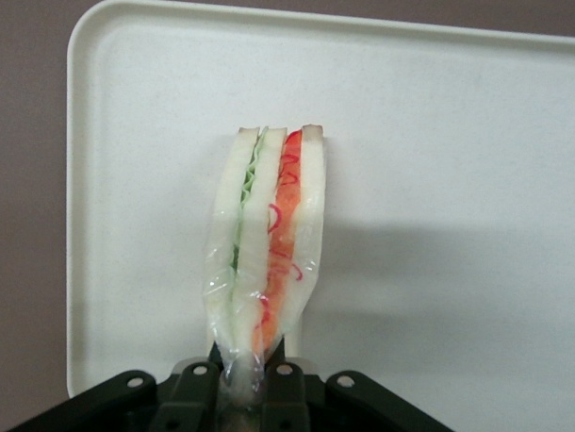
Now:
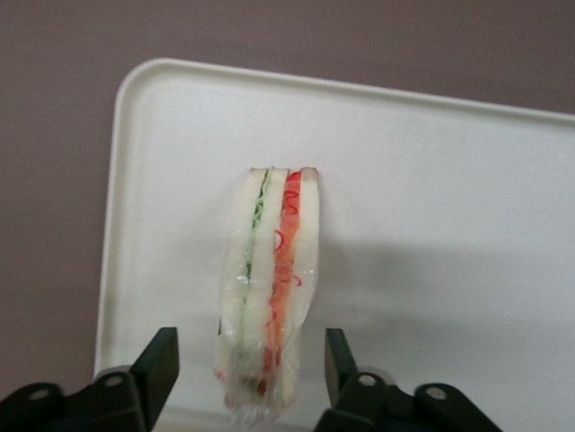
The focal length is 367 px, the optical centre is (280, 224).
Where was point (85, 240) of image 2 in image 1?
[46, 220]
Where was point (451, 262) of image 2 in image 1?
[467, 224]
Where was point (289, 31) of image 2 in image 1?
out of view
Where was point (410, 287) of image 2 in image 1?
[420, 255]
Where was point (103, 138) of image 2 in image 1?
[57, 99]
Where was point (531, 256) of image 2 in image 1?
[558, 212]
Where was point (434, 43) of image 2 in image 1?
out of view
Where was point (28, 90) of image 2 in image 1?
out of view
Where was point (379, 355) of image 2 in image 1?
[387, 333]
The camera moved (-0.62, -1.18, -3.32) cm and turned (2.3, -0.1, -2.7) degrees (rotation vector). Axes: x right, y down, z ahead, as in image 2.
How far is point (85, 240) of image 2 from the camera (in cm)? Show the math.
Same point in image 1: (46, 220)
Lens distortion: small
With the camera's turn undone = (46, 220) rotated by (-2.3, 0.1, 2.7) degrees = (47, 224)
Parallax in x = 47 − 85 = -38 px
Pixels from centre = 47 − 280 = -233 px
Depth = (focal length × move right − pixels from centre × move ahead) / parallax = (367 × (-0.62) − (-233) × (-3.32)) / (-38) = (-227.54 − 773.56) / (-38) = -1001.1 / (-38) = 26.3 cm
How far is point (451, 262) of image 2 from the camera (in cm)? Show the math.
Same point in image 1: (467, 224)
Lens distortion: small
With the camera's turn undone = (467, 224) rotated by (-2.3, 0.1, 2.7) degrees = (467, 248)
Parallax in x = 467 − 451 = 16 px
Pixels from centre = 467 − 280 = 187 px
Depth = (focal length × move right − pixels from centre × move ahead) / parallax = (367 × (-0.62) − 187 × (-3.32)) / 16 = (-227.54 − (-620.84)) / 16 = 393.3 / 16 = 24.6 cm
